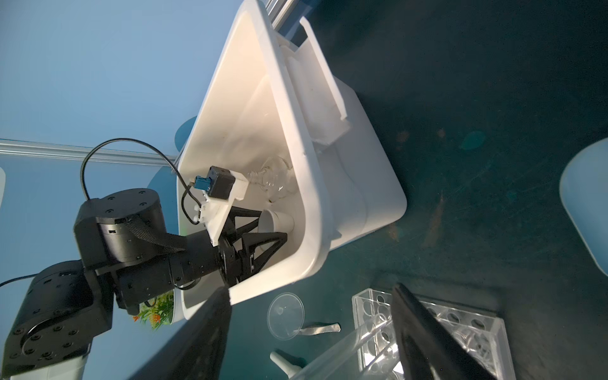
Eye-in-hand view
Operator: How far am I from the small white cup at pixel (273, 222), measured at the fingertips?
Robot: The fingertips are 25.0 centimeters from the small white cup at pixel (273, 222).
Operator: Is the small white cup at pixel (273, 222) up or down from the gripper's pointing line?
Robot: To aim directly at the small white cup at pixel (273, 222), the end effector must shift, in its own frame, down.
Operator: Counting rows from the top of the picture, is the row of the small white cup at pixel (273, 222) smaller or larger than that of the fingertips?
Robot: The row number is smaller for the small white cup at pixel (273, 222).
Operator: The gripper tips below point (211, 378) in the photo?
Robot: No.
